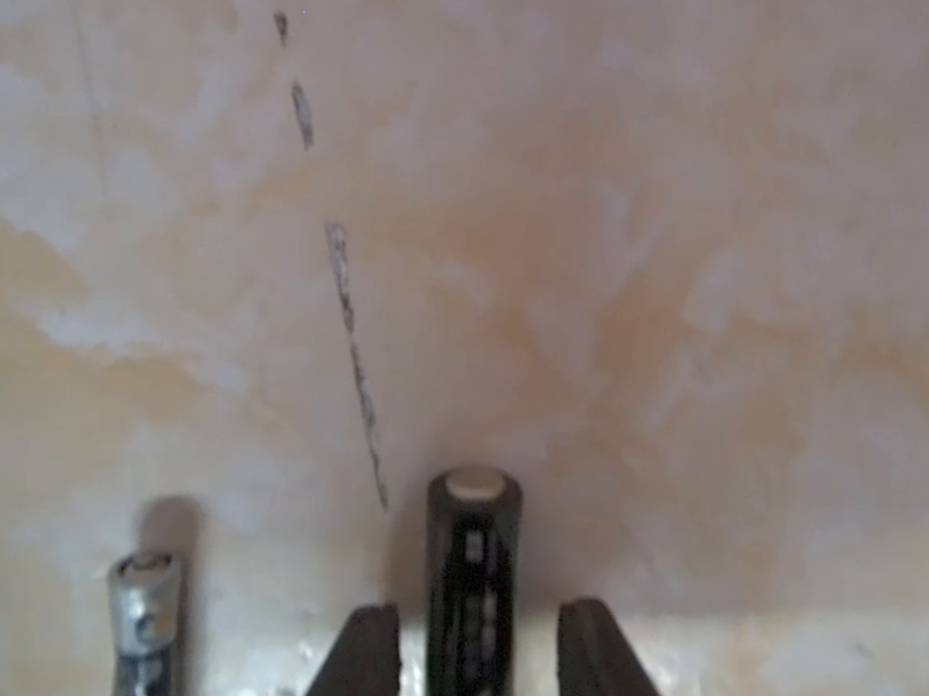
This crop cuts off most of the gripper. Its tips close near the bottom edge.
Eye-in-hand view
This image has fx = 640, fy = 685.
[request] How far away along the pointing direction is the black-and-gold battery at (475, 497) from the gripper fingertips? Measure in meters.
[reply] Roughly 0.006 m.
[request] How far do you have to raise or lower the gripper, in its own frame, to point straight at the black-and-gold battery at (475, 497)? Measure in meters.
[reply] Up 0.023 m.
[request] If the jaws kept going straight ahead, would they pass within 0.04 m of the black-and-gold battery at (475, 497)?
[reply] Yes.
